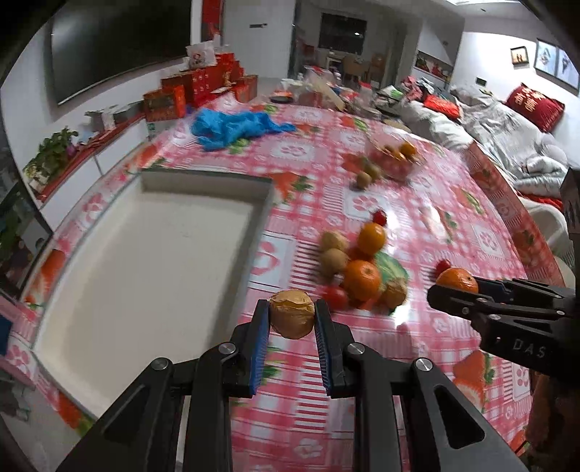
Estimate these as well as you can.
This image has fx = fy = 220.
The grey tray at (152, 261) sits 207 mm from the camera.
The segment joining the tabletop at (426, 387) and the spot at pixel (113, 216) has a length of 338 mm.
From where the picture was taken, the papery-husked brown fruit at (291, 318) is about 111 mm away.
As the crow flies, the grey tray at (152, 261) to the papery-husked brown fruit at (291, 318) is 179 mm.
